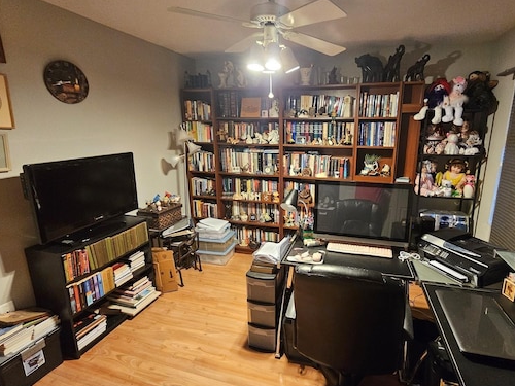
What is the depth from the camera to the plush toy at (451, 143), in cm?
269.9
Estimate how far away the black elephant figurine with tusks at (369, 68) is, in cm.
278.9
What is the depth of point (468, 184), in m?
2.766
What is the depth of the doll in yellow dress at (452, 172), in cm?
281.6
